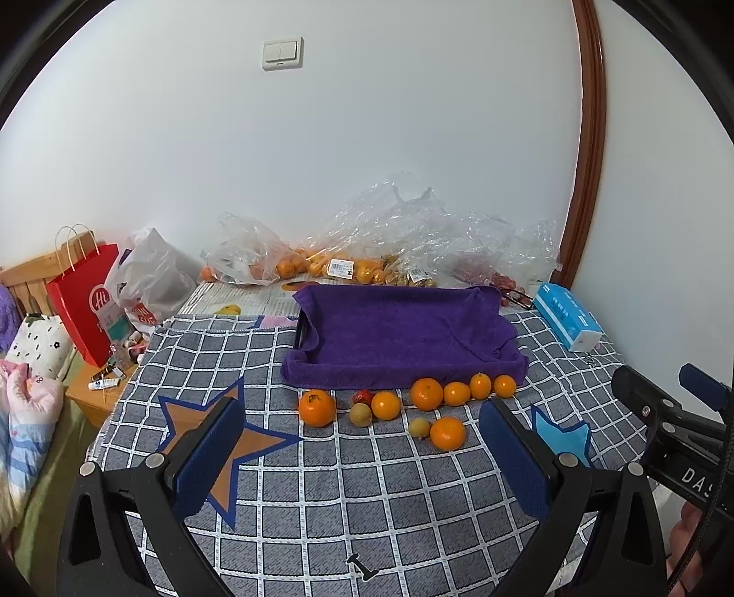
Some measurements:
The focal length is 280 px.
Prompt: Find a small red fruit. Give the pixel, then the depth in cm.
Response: (363, 396), 32.5 cm

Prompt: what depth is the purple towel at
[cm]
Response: 45.8 cm

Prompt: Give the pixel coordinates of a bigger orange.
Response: (317, 408)

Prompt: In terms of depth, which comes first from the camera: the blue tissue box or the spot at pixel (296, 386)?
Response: the spot at pixel (296, 386)

